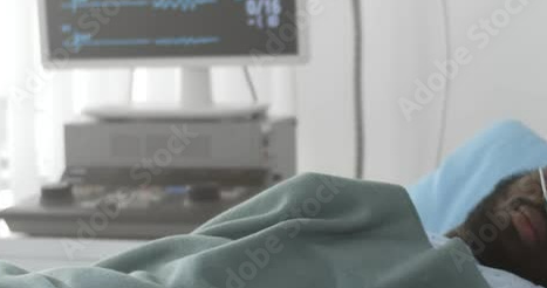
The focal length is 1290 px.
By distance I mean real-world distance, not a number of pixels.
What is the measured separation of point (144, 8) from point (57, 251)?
1.76 feet

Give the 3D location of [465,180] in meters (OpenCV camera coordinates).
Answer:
(0.32, 0.06, 2.16)

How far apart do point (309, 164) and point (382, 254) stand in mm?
1359

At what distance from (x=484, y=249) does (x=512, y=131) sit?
0.39 metres

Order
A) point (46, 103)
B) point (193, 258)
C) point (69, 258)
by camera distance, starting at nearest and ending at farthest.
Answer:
point (193, 258) < point (69, 258) < point (46, 103)

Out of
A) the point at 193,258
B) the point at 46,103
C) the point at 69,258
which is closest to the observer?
the point at 193,258

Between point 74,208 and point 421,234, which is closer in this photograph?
point 421,234

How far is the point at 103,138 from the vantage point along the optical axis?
2.54 m

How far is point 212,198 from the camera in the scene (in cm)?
234

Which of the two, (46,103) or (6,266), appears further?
(46,103)

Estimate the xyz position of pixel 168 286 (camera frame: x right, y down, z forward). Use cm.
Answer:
(-13, 17, 158)

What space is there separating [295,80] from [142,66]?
0.52 m

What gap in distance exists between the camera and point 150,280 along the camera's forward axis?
1583mm

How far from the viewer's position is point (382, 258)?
1.68 metres

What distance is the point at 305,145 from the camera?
9.97 ft

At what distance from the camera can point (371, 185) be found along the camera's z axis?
1757 millimetres

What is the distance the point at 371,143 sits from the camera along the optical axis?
2.88 metres

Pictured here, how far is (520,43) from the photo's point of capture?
253cm

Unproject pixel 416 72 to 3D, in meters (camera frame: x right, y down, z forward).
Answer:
(0.31, -0.15, 2.76)

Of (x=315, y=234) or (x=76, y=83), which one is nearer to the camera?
(x=315, y=234)

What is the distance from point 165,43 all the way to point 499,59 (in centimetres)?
67

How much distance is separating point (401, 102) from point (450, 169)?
635 millimetres

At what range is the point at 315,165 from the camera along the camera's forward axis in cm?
303
